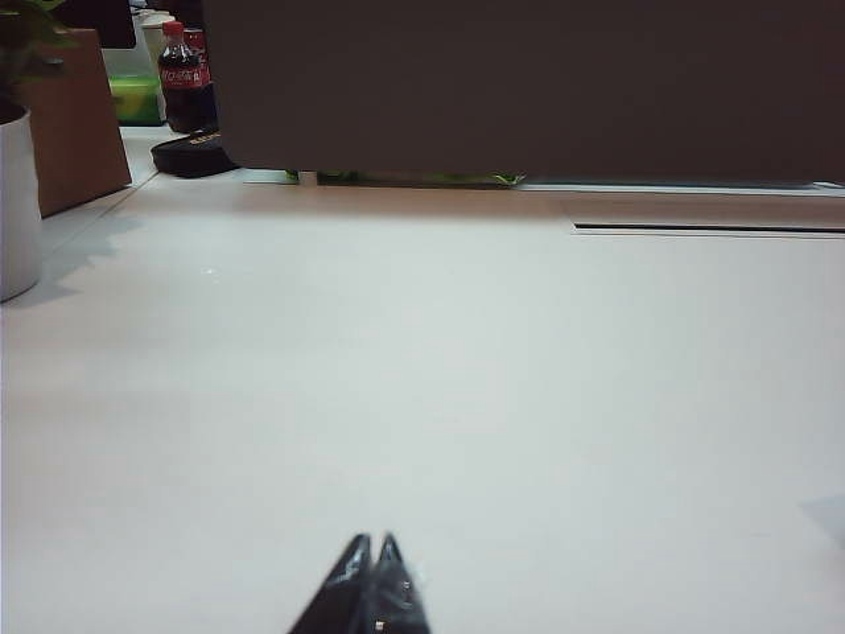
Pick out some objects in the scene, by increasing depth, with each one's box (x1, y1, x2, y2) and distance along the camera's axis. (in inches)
1. green potted plant: [0, 0, 70, 300]; 17.5 in
2. white plant pot: [0, 108, 41, 301]; 17.9 in
3. brown cardboard box: [21, 29, 131, 217]; 25.1 in
4. black monitor: [205, 0, 845, 184]; 26.8 in
5. red soda can: [185, 28, 210, 85]; 35.9 in
6. cola bottle: [158, 21, 217, 133]; 36.5 in
7. white paper cup: [141, 11, 176, 69]; 37.6 in
8. green plastic container: [110, 75, 164, 125]; 38.5 in

